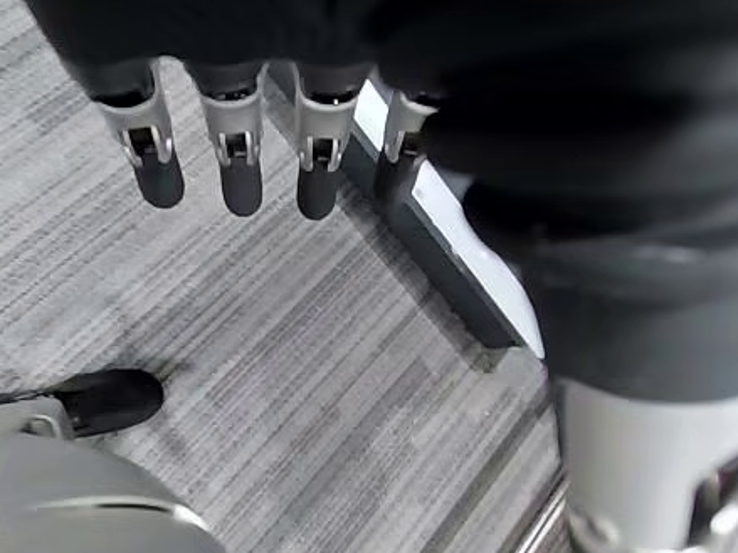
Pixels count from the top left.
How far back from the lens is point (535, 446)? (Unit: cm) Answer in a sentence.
Point (535, 446) sits about 81.3 cm away.
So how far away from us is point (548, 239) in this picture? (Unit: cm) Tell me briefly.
Close to 7.5 cm.
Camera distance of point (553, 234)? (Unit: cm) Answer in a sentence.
It's 7.5 cm away.
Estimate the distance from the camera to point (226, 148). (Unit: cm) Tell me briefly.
Roughly 17.0 cm from the viewpoint.
